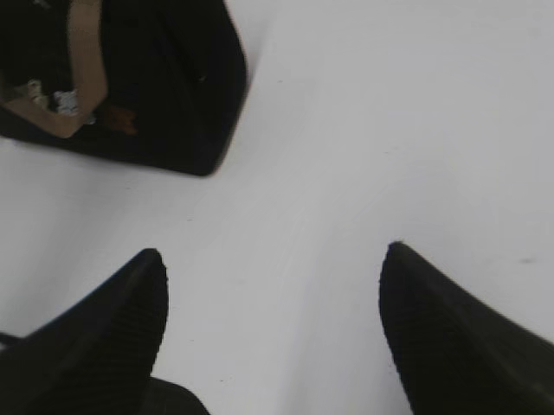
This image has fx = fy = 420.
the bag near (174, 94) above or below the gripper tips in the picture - above
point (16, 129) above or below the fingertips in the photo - above
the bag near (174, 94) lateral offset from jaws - 8cm left
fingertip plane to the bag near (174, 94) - 27cm
